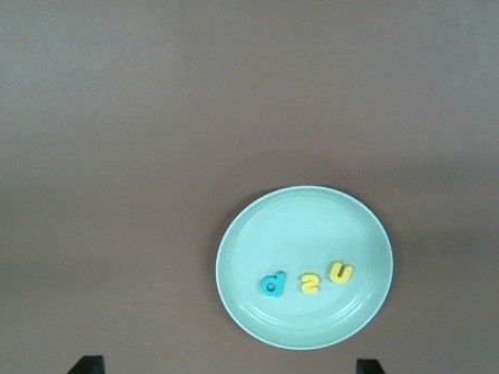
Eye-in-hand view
[request] Say the move that gets the fingers lined up with the blue plate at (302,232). Report lengths in cm. Round it.
[reply] Right: 6 centimetres, then up: 0 centimetres
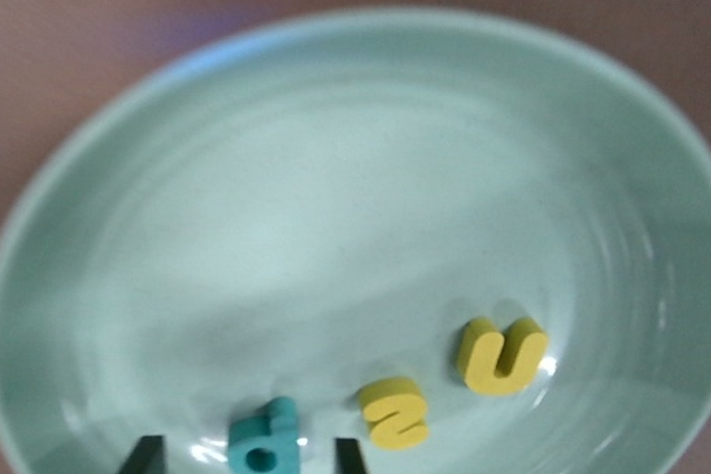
[request] Say the move that gets the fingers lined up with the green plate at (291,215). Report lengths in cm. Round it.
[reply] Right: 1 centimetre, then up: 8 centimetres
